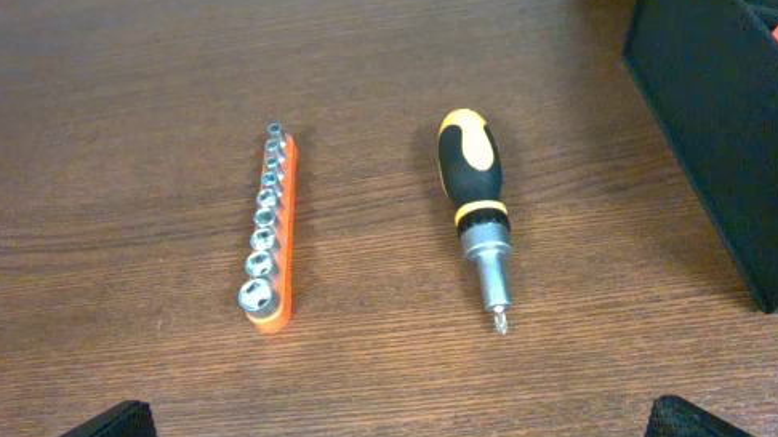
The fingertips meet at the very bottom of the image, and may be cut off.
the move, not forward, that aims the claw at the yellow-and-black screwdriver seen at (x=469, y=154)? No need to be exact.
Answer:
right: 3 cm, then up: 0 cm
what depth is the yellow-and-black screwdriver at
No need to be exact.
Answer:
25 cm
